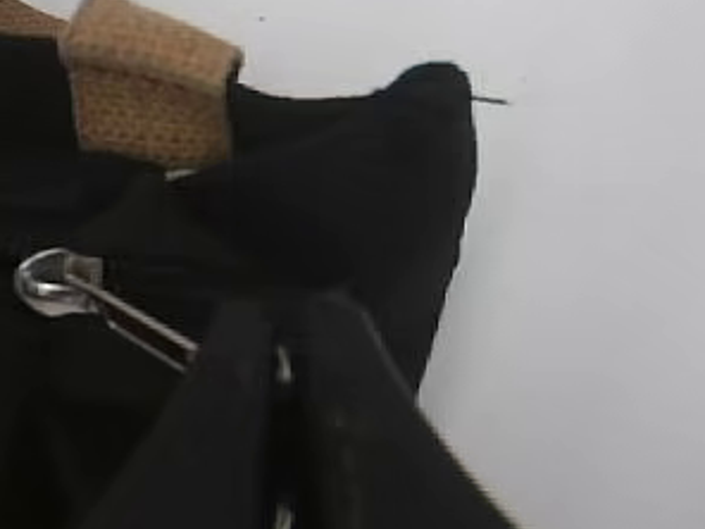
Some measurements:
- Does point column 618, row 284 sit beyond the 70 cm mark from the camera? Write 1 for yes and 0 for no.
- 0
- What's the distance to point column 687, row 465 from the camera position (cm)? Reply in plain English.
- Point column 687, row 465 is at a depth of 33.5 cm.
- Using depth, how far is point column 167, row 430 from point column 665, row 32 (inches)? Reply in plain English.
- Point column 167, row 430 and point column 665, row 32 are 12.4 in apart.
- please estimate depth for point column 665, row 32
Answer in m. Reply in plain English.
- The range from the camera to point column 665, row 32 is 0.375 m.
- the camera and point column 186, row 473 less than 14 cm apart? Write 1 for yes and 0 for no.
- 1
